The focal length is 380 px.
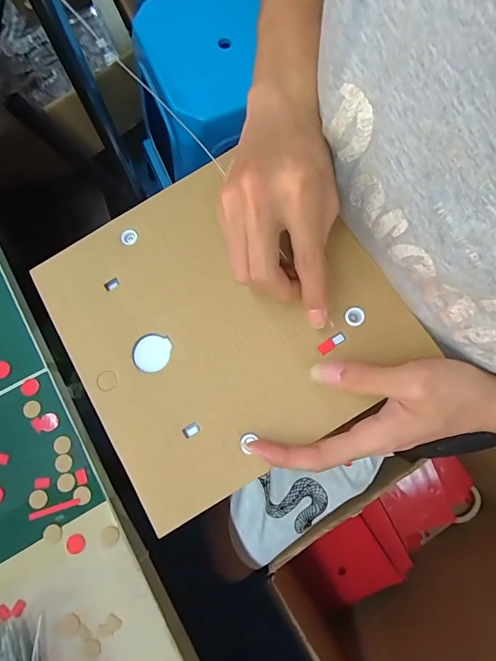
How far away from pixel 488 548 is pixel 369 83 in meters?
0.991

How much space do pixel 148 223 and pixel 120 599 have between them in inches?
11.25

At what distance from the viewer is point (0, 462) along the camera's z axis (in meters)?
0.305

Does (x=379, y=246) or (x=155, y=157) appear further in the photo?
(x=155, y=157)

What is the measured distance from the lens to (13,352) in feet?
1.070

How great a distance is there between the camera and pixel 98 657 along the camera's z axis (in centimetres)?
27.8

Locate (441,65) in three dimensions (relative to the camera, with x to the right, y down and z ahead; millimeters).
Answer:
(75, -103, 149)

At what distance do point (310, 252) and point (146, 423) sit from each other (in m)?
0.158

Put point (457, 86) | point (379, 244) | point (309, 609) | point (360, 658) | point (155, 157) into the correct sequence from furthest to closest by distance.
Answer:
1. point (155, 157)
2. point (309, 609)
3. point (360, 658)
4. point (379, 244)
5. point (457, 86)

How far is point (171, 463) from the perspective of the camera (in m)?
0.252

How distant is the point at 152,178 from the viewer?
3.876 ft

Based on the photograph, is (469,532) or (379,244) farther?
(469,532)

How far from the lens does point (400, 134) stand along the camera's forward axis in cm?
18.0

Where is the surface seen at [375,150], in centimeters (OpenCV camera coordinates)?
(6.6, -9.4, 20.0)

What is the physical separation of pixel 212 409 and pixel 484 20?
9.18 inches

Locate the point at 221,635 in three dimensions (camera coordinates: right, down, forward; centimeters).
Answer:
(-6.8, 77.5, 97.1)

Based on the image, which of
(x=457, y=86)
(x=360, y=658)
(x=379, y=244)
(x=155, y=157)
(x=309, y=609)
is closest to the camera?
(x=457, y=86)

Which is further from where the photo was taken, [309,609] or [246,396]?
[309,609]

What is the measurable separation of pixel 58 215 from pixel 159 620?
3.340 feet

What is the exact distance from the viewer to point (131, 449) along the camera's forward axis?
0.256 m

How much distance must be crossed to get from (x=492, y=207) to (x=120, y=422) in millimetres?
244

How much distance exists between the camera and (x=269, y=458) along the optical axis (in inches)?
9.27

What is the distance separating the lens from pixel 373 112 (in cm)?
19.0
